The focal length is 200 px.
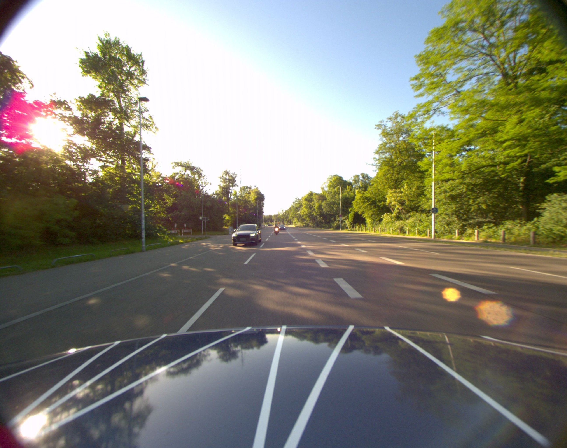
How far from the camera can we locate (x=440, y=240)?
53.5 feet

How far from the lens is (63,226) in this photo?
12079 mm

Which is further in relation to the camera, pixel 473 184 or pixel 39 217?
pixel 473 184

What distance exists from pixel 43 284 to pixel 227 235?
26.3m

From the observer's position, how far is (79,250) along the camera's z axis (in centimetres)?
1341

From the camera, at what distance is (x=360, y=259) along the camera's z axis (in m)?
8.81

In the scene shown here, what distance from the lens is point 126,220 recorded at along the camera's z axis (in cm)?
1904

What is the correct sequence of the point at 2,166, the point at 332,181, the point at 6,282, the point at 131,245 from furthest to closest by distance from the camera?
the point at 332,181 → the point at 131,245 → the point at 2,166 → the point at 6,282

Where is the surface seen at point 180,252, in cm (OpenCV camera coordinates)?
(-693, 174, 1325)

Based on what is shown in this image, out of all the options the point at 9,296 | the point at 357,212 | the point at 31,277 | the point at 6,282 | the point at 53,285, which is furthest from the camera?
the point at 357,212

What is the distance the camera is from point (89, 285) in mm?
5990

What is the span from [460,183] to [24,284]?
26.4 m

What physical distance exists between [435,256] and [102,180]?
23.6 m

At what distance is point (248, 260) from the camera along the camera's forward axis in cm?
939

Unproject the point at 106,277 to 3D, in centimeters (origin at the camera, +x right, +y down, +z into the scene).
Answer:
(-625, 179, 698)

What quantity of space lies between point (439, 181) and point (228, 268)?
23.0 m

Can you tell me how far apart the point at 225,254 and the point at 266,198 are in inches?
2726

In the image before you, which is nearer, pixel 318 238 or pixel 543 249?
pixel 543 249

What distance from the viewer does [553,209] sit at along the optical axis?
11775mm

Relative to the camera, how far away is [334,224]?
171ft

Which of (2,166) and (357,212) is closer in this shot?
(2,166)

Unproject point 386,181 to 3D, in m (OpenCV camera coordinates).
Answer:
(17.43, -7.61, 33.96)

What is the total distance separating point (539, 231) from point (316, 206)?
60410 millimetres
